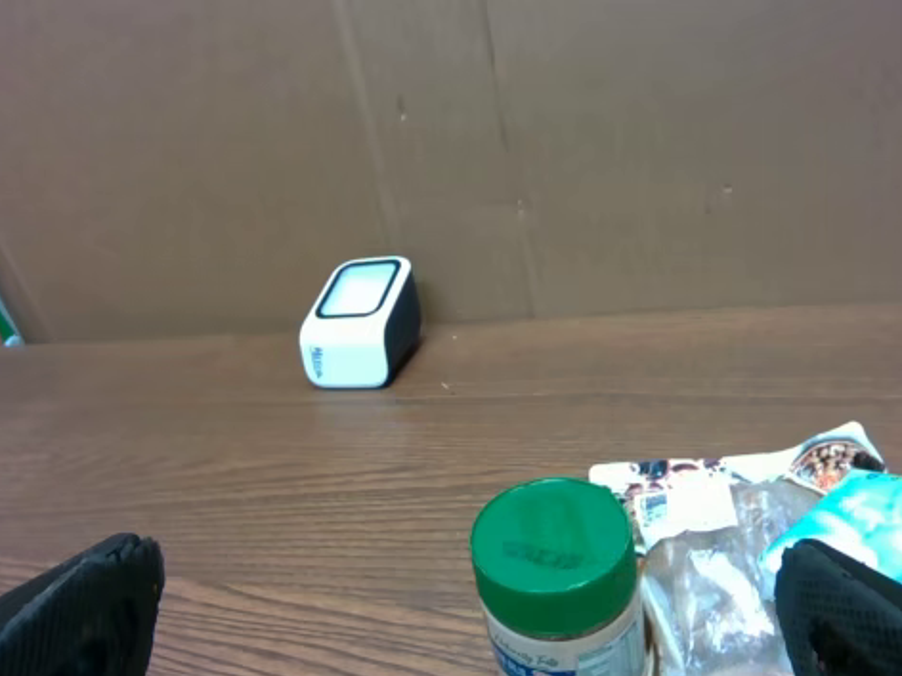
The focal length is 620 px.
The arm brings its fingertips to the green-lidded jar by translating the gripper 24 millimetres to the right, 101 millimetres down and 99 millimetres forward.
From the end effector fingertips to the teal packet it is 216 millimetres.
